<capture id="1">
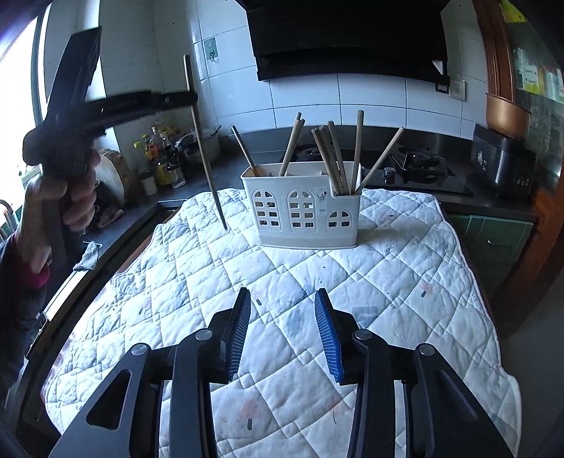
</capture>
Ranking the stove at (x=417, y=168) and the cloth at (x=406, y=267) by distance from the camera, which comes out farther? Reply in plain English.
The stove is the farther one.
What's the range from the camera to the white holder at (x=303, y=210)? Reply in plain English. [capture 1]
The white holder at (x=303, y=210) sits about 0.358 m away.
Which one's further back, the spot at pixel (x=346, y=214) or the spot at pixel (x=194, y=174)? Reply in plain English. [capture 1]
The spot at pixel (x=194, y=174) is further.
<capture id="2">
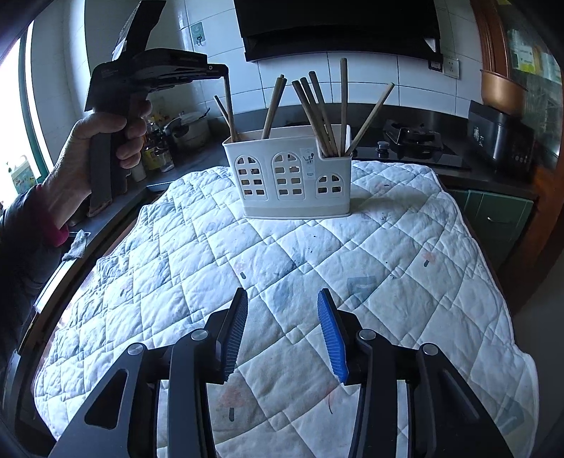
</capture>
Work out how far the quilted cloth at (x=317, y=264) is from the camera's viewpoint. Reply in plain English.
About 0.289 m.
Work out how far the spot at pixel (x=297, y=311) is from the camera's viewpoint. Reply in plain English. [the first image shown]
The spot at pixel (x=297, y=311) sits about 0.292 m away.
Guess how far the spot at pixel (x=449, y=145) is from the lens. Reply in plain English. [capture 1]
It's roughly 0.811 m from the lens.
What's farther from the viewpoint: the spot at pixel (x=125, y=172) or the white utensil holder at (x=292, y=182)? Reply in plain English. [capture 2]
The white utensil holder at (x=292, y=182) is more distant.
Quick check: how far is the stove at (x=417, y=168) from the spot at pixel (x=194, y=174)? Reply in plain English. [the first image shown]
Around 0.958 m.
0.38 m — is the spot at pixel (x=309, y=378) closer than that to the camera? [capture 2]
yes
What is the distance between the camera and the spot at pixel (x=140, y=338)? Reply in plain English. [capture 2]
Estimated at 0.221 m.
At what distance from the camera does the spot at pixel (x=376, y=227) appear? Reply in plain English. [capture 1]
Depth: 0.424 m.
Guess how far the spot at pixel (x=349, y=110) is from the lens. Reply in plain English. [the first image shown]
I'd say 0.907 m.
